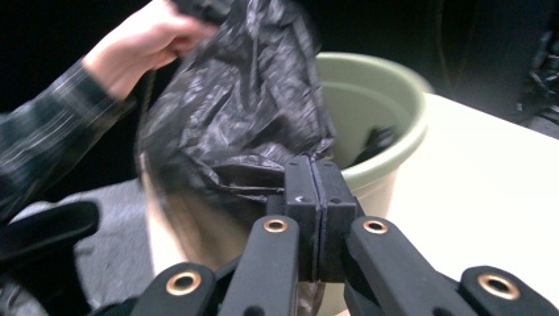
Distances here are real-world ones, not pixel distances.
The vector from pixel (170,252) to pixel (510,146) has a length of 0.518 metres.
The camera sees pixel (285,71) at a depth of 0.177 metres.
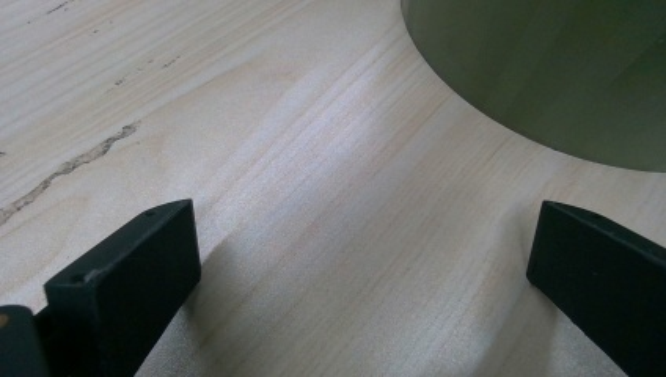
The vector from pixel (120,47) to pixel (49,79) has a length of 0.028 metres.
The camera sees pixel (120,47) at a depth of 0.137 metres.
